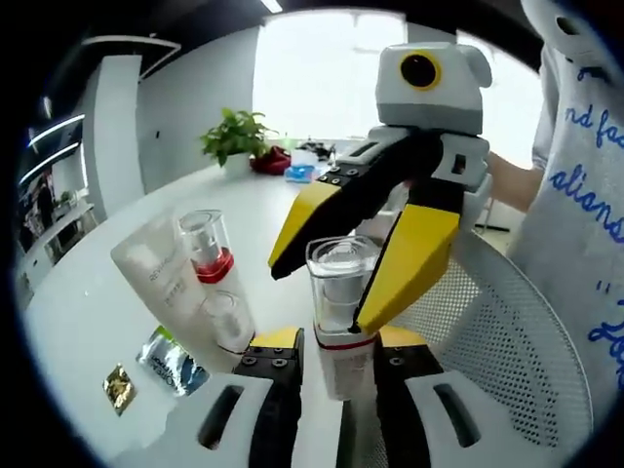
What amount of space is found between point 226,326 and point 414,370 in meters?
0.12

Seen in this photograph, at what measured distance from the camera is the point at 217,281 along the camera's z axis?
0.14 m

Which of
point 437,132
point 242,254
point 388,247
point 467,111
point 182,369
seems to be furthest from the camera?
point 242,254

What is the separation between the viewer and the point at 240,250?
38.8 cm

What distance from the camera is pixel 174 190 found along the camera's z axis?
2.671 ft

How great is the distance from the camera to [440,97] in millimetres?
90

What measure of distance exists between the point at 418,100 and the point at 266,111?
7.923 ft

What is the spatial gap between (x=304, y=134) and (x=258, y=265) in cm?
210.6

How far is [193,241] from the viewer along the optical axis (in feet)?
0.41

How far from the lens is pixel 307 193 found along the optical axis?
3.76 inches

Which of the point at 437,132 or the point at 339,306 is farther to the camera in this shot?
the point at 437,132

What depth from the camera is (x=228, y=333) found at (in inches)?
4.72

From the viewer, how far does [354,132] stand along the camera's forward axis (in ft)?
6.61

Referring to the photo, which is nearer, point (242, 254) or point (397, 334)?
point (397, 334)

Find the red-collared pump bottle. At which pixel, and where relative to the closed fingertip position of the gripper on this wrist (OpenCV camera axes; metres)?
(216, 293), offset (-0.082, -0.011, 0.007)

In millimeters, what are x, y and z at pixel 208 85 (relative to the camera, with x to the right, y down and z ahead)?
(-1522, -1906, 1646)

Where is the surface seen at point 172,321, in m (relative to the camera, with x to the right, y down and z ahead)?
(-0.100, 0.051, 0.093)

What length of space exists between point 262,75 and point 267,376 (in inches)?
103.89
